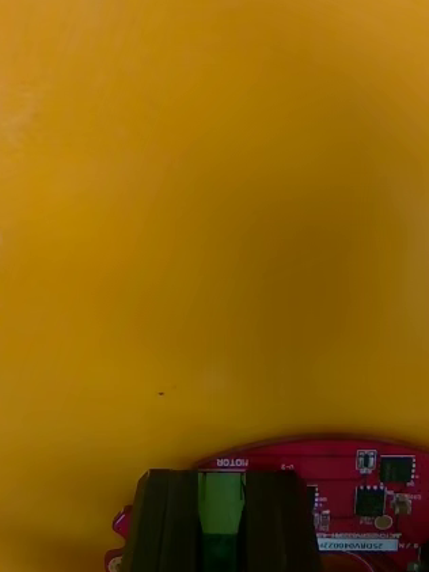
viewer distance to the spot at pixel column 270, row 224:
8.5 cm
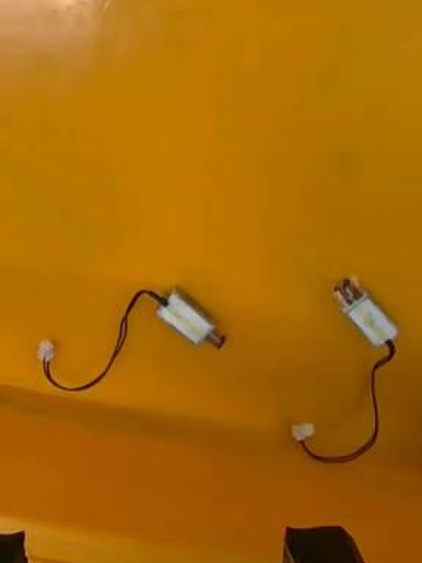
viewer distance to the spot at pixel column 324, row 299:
22.4 cm
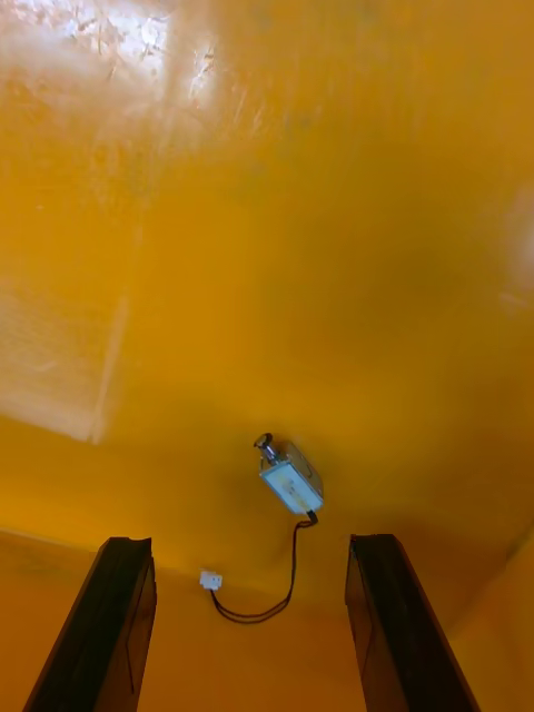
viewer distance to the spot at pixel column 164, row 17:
9.1 cm
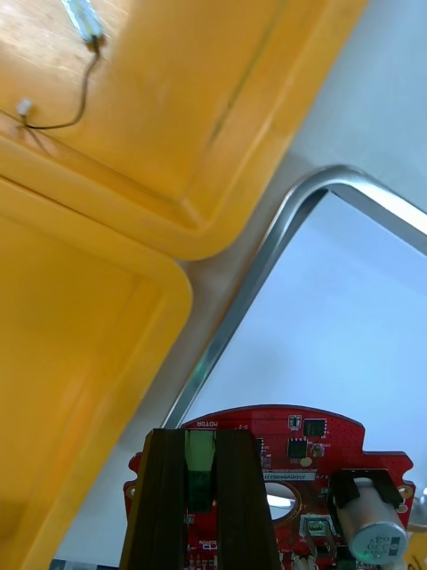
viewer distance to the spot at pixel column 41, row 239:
21.2 cm
